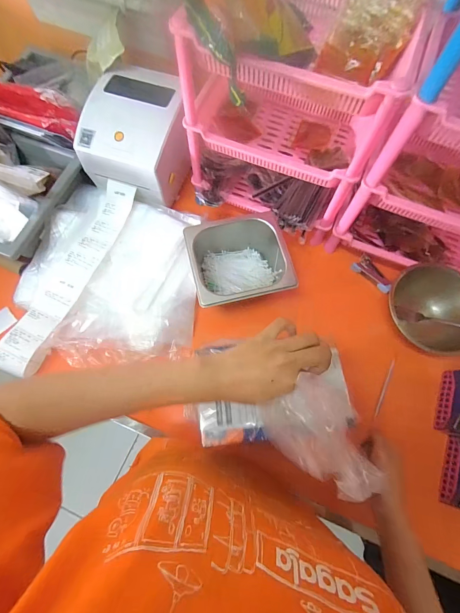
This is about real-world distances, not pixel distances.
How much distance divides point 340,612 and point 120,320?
0.493 meters

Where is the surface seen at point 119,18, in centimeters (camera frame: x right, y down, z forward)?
(-21.6, -56.5, 59.1)

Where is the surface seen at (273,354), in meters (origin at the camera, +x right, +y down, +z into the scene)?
(0.046, 0.050, 0.316)

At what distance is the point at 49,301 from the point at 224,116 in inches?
18.88

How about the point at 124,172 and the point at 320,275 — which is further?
the point at 320,275

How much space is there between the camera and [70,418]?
30.4 centimetres

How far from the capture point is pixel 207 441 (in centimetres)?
33.7

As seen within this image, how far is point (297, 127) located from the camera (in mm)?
576

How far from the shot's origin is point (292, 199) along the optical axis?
0.615 m

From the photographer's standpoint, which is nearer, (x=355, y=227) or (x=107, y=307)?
(x=107, y=307)

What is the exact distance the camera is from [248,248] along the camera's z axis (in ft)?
2.114

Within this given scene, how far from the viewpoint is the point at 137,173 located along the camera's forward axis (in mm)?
593

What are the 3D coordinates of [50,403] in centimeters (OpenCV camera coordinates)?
(-17.5, 9.5, 29.5)

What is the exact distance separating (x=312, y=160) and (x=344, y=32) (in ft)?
0.563

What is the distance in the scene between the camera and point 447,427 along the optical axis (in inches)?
20.83

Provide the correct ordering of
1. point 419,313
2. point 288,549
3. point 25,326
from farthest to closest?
point 419,313
point 25,326
point 288,549

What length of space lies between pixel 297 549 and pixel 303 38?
1.903 ft

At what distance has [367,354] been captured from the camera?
685mm

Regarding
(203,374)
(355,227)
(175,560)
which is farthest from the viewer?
(355,227)

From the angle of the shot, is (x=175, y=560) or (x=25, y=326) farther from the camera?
(x=25, y=326)

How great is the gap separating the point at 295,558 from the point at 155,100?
810 mm

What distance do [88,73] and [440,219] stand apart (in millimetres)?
748

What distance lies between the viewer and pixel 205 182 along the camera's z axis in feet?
2.057
